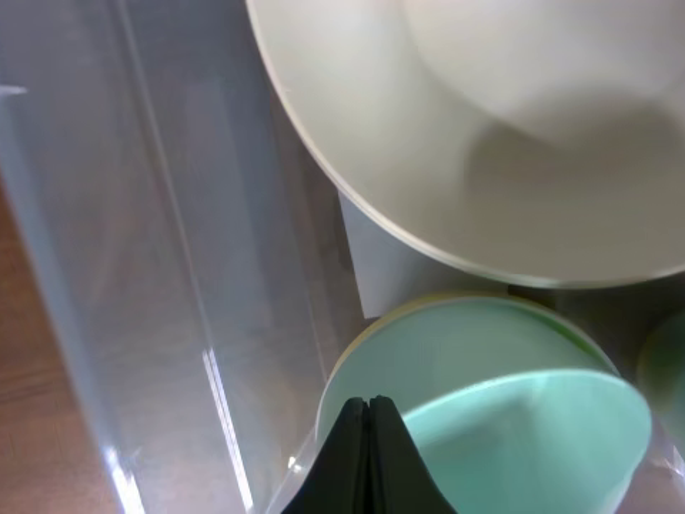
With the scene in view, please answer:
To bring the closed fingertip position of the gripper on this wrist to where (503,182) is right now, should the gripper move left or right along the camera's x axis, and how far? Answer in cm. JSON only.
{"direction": "right", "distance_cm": 5.9}

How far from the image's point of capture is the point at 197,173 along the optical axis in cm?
23.3

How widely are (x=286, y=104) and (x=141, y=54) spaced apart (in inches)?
4.52

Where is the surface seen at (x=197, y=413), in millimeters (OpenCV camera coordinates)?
(-81, 88, 265)

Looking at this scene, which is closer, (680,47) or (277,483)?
(680,47)

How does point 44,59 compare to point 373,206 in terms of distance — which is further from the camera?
point 44,59

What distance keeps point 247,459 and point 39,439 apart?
0.129m

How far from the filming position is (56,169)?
0.803 ft

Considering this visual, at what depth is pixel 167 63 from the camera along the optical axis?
0.731ft

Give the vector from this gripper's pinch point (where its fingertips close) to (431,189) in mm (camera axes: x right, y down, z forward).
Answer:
(28, -60, 79)

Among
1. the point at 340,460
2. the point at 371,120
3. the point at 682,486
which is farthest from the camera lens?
the point at 682,486

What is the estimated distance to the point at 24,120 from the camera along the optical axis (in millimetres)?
241

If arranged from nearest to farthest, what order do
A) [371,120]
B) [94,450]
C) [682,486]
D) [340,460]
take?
[340,460]
[371,120]
[682,486]
[94,450]

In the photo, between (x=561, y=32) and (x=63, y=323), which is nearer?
(x=561, y=32)

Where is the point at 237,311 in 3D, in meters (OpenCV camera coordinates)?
(-0.054, 0.029, 0.246)

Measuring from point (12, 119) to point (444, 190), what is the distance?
21.9cm

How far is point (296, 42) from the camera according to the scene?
16.4 cm

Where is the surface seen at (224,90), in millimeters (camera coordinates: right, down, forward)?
(-55, -78, 221)

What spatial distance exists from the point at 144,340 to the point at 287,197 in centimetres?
11.4

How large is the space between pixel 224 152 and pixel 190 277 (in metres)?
0.068

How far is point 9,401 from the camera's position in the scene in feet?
0.933

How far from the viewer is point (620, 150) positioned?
0.174m

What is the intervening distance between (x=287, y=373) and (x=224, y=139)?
4.88 inches

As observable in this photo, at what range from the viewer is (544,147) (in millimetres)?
187

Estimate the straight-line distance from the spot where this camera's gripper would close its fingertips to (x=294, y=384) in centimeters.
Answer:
16.3

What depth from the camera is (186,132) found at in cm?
22.9

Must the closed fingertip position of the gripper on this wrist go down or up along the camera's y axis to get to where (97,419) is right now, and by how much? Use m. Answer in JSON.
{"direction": "down", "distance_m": 0.060}
